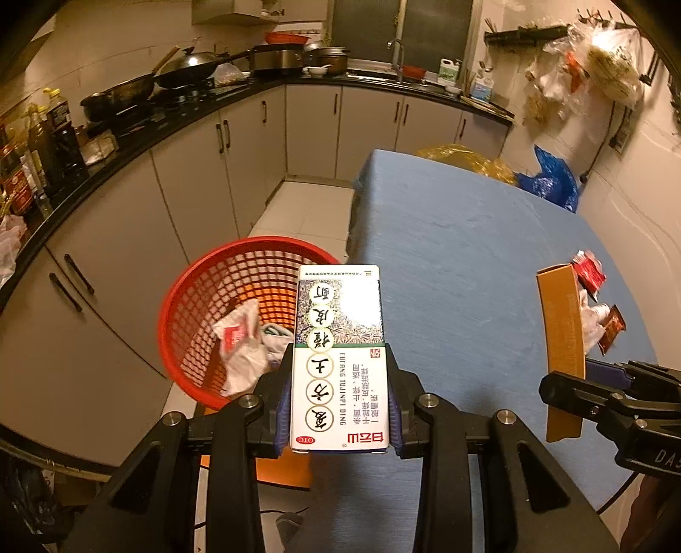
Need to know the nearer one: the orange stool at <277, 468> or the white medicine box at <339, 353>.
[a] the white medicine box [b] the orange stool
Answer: [a]
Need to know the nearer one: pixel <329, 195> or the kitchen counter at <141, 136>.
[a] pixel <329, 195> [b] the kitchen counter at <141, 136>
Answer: [b]
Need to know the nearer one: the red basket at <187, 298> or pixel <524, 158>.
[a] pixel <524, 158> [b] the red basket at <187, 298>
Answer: [b]
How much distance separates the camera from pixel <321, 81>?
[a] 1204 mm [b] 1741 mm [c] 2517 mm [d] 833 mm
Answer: [a]
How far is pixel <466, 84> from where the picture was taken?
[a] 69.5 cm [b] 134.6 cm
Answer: [b]
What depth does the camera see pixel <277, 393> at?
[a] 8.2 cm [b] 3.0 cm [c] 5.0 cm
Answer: [a]
